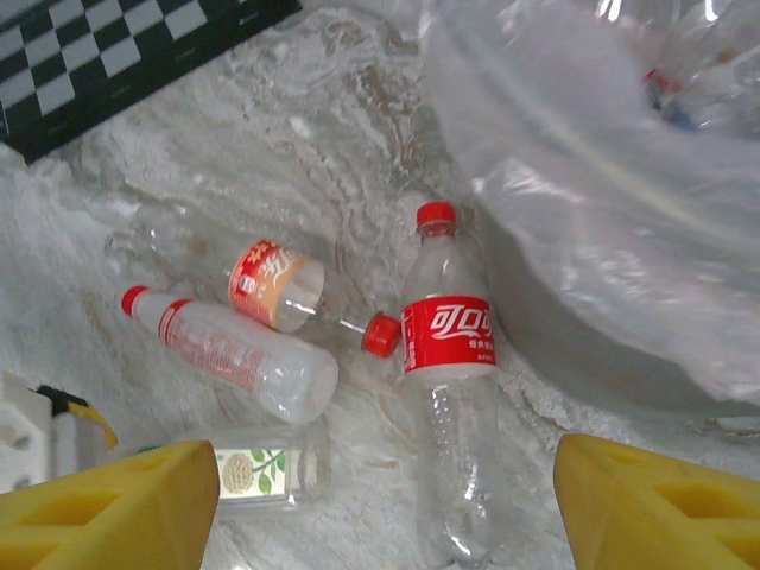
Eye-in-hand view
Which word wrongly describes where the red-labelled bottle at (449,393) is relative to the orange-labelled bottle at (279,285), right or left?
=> left
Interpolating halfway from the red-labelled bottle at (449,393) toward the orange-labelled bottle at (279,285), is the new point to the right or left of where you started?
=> left
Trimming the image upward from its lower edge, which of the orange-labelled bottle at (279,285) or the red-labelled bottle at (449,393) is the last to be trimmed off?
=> the orange-labelled bottle
